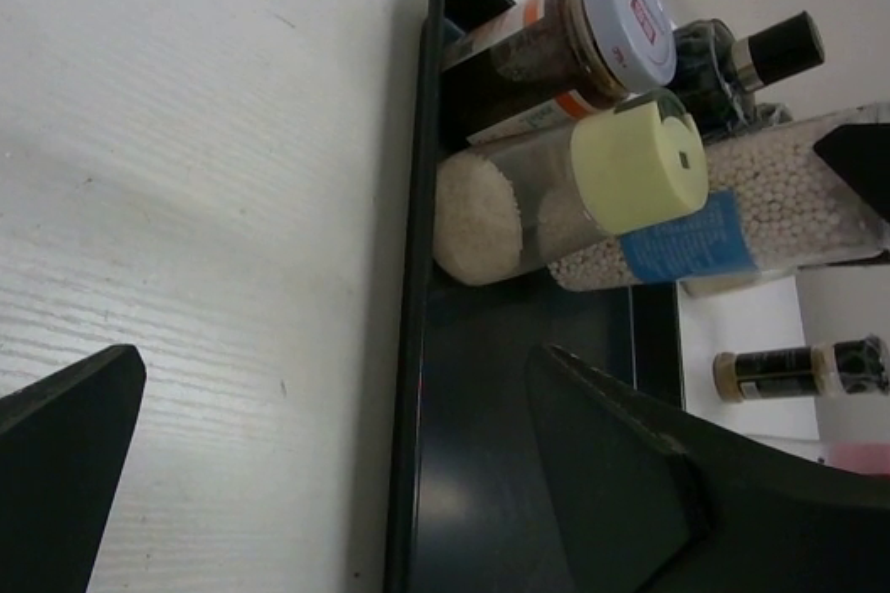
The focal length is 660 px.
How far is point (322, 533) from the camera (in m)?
0.23
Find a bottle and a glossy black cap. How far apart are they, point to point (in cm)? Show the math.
Bottle: at (722, 68), depth: about 29.4 cm
Glossy black cap: at (786, 49), depth: about 28.4 cm
Offset in the image plane: about 2.3 cm
Depth offset = 29.4 - 28.4 = 1.0 cm
Distance = sqrt(offset in the image plane^2 + depth offset^2) = sqrt(2.3^2 + 1.0^2) = 2.5 cm
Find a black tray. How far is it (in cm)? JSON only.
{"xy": [477, 588], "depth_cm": 27.7}
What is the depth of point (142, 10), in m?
0.22
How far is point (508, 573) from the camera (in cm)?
29.3
